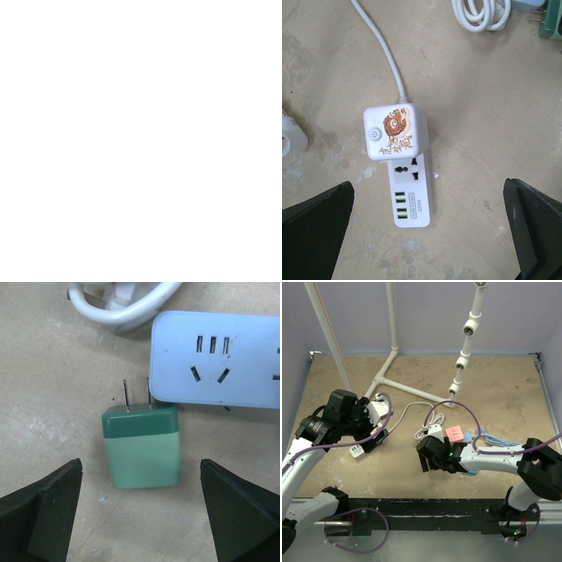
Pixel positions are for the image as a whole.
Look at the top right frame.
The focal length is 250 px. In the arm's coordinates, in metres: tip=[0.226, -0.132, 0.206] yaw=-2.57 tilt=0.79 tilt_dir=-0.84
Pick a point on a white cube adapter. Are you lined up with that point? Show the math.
White cube adapter: at (395, 131)
Where the gripper would land if it went straight down: (460, 150)
Offset right in the picture ≈ -0.058 m
Offset up in the picture ≈ 0.028 m
Picture right, in the arm's axes = (cos(yaw), sin(yaw)) = (cos(-2.57), sin(-2.57)) = (-0.841, -0.541)
Picture up, in the arm's axes = (-sin(yaw), cos(yaw)) = (0.541, -0.841)
Move = offset right × picture right + offset up × picture up = -0.058 × (-0.841, -0.541) + 0.028 × (0.541, -0.841) = (0.064, 0.008) m
New position = tip + move = (0.226, -0.132) + (0.064, 0.008) = (0.290, -0.124) m
Distance to move = √(0.064² + 0.008²) = 0.064 m
Lined up (within 0.02 m)? 0.064 ≥ 0.02, so no
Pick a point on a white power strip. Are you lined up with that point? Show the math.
White power strip: at (409, 195)
Where the gripper would land if it went straight down: (460, 150)
Offset right in the picture ≈ -0.064 m
Offset up in the picture ≈ -0.057 m
Picture right, in the arm's axes = (cos(yaw), sin(yaw)) = (cos(-2.57), sin(-2.57)) = (-0.841, -0.541)
Picture up, in the arm's axes = (-sin(yaw), cos(yaw)) = (0.541, -0.841)
Move = offset right × picture right + offset up × picture up = -0.064 × (-0.841, -0.541) + (-0.057) × (0.541, -0.841) = (0.023, 0.083) m
New position = tip + move = (0.226, -0.132) + (0.023, 0.083) = (0.249, -0.049) m
Distance to move = √(0.023² + 0.083²) = 0.086 m
Lined up (within 0.02 m)? 0.086 ≥ 0.02, so no
